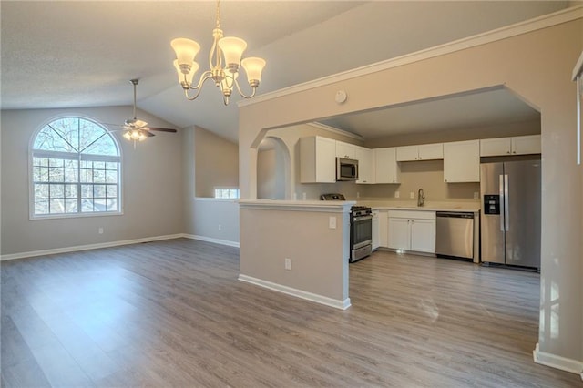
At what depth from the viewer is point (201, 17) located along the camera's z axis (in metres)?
2.72

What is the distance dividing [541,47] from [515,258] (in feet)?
12.2

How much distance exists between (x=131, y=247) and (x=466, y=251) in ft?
21.9

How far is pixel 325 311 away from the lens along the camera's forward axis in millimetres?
3098

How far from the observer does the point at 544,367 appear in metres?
2.13

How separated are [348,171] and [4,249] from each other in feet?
21.1

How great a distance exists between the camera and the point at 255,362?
2.20m

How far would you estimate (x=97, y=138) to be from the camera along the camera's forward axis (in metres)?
6.57

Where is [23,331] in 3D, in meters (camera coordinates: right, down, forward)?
(-2.37, 1.22, 2.63)

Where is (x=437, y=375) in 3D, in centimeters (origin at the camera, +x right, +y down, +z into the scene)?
(99, 123, 203)

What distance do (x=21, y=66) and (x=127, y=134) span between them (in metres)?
1.77

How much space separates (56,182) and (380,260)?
6.54m

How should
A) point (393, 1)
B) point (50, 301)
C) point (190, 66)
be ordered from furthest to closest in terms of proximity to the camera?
point (50, 301)
point (393, 1)
point (190, 66)

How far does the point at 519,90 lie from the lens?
7.28ft

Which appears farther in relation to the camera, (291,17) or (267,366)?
(291,17)

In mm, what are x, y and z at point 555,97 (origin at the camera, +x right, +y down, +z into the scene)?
(1851, -681, 2094)

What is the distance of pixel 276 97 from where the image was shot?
12.3ft

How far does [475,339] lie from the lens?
8.27 feet

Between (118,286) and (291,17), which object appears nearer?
(291,17)

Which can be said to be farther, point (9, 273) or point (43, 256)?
point (43, 256)

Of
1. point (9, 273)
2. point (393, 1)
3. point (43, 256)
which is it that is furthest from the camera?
point (43, 256)

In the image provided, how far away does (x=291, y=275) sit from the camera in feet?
11.9

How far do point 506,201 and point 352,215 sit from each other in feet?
7.94
